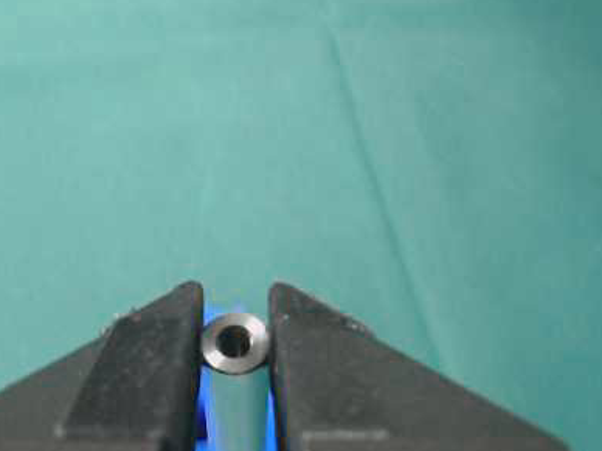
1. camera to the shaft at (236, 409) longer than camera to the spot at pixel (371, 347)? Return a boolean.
true
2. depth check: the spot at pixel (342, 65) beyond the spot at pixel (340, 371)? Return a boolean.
true
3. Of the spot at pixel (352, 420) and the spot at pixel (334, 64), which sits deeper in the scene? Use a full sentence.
Of the two, the spot at pixel (352, 420) and the spot at pixel (334, 64), the farther is the spot at pixel (334, 64).
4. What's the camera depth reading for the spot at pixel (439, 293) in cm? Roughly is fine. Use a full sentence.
The spot at pixel (439, 293) has a depth from the camera of 31 cm.
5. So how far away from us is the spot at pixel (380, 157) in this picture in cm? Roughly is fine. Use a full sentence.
In camera coordinates, the spot at pixel (380, 157) has a depth of 34 cm.
